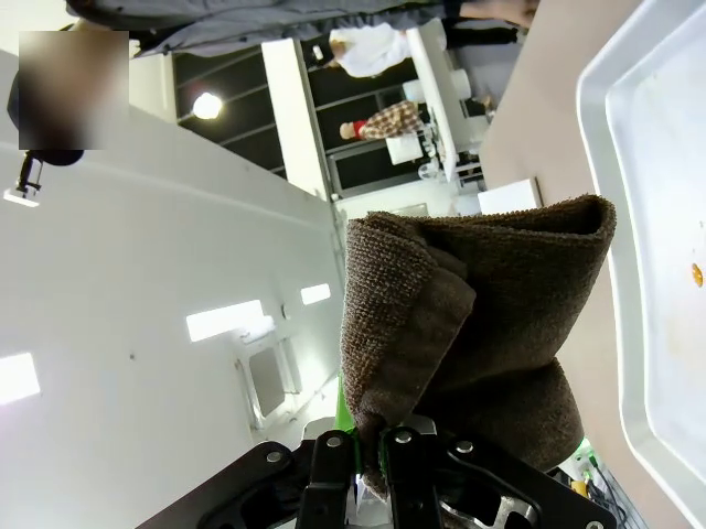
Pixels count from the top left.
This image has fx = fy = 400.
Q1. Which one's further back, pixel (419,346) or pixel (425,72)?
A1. pixel (425,72)

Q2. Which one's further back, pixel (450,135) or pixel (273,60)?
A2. pixel (273,60)

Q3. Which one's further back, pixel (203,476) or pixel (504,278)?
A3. pixel (203,476)

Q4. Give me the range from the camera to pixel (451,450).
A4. 10 centimetres

